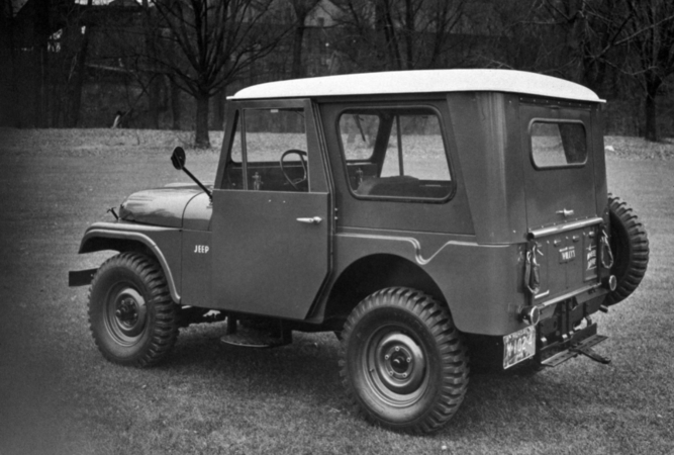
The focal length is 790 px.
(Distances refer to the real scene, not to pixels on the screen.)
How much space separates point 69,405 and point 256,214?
1547mm

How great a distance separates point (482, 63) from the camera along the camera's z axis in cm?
2402

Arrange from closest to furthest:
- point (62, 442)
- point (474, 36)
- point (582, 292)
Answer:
point (62, 442) → point (582, 292) → point (474, 36)

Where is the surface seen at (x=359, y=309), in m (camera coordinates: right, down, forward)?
(0.12, 0.45, 4.35)

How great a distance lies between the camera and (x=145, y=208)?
556cm

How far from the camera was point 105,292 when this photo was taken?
560cm

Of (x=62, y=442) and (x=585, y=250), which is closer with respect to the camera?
(x=62, y=442)

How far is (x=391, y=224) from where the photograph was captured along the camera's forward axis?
4.36 metres

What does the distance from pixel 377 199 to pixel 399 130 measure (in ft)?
2.24

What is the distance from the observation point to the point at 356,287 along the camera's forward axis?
15.6 ft

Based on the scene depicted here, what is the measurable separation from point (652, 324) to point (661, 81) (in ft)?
71.0

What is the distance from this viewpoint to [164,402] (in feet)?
15.5

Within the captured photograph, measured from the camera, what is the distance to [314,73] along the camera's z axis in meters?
30.7

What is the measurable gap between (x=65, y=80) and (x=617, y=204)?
12.3 feet

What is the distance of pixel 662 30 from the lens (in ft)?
70.2

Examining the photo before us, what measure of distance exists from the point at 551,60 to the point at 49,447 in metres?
18.8

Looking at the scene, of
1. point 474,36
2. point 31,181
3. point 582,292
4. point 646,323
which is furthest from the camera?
point 474,36

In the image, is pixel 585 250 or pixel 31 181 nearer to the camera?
pixel 31 181

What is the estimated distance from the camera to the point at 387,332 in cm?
432

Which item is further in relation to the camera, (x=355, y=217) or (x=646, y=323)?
(x=646, y=323)

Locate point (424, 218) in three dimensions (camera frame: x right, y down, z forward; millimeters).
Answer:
(471, -46, 4234)

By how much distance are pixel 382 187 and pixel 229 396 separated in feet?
5.30

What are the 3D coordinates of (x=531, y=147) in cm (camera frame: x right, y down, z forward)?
(107, -44, 435)
